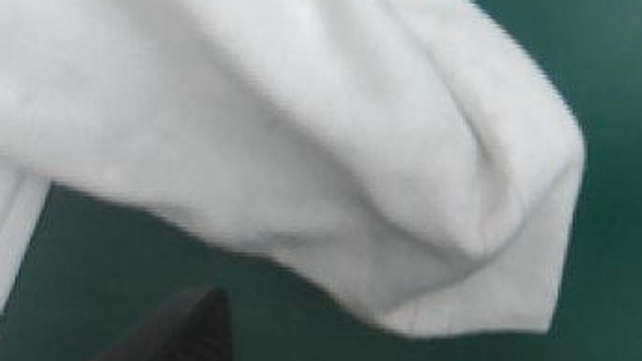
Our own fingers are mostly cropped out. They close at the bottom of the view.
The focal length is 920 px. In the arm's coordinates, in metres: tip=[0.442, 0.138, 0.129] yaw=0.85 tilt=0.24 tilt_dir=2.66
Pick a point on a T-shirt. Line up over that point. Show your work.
T-shirt: at (422, 180)
Where the gripper would land: (473, 279)
Offset right in the picture: about -0.008 m
Offset up in the picture: about 0.020 m
Picture right, in the arm's axes = (cos(yaw), sin(yaw)) = (cos(0.85), sin(0.85)) = (0.660, 0.751)
Picture up, in the arm's axes = (-sin(yaw), cos(yaw)) = (-0.751, 0.660)
Move = offset right * picture right + offset up * picture up = -0.008 * (0.660, 0.751) + 0.020 * (-0.751, 0.660) = (-0.020, 0.007) m
Goal = tip + move = (0.442, 0.138) + (-0.020, 0.007) = (0.422, 0.145) m
Distance to move = sqrt((-0.020)^2 + 0.007^2) = 0.021 m
Lined up to begin with (within 0.02 m)? 0.021 >= 0.02, so no
